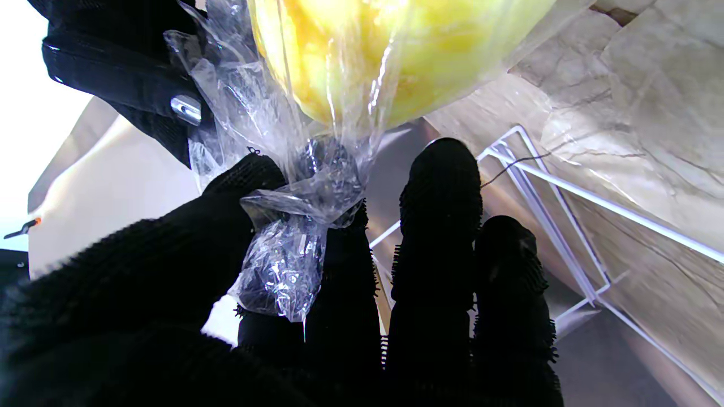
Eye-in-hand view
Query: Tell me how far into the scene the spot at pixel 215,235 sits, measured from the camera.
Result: about 0.071 metres
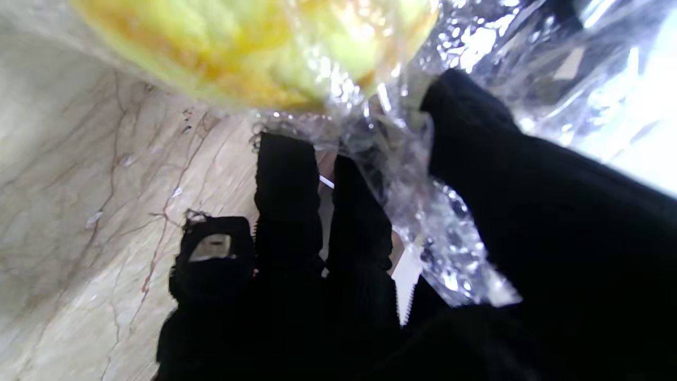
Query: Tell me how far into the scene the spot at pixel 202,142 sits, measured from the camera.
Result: about 0.211 metres
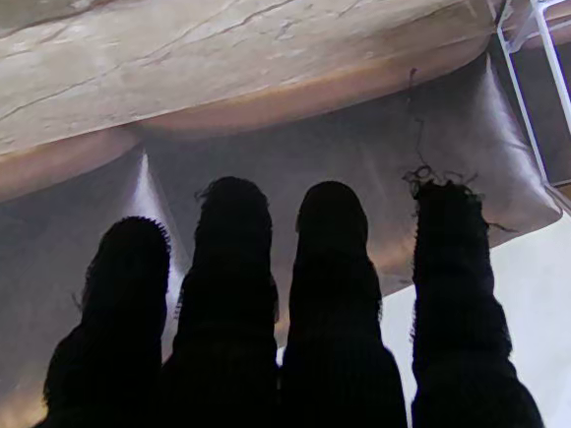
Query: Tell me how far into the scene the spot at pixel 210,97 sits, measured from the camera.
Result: about 0.477 metres
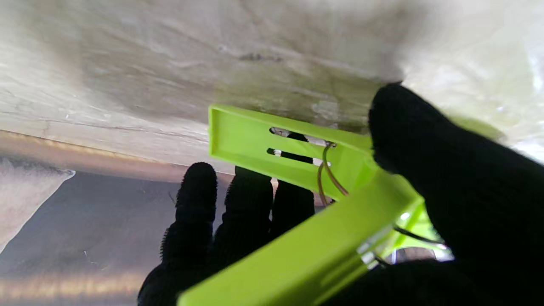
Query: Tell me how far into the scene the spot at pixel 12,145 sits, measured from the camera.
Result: about 0.318 metres
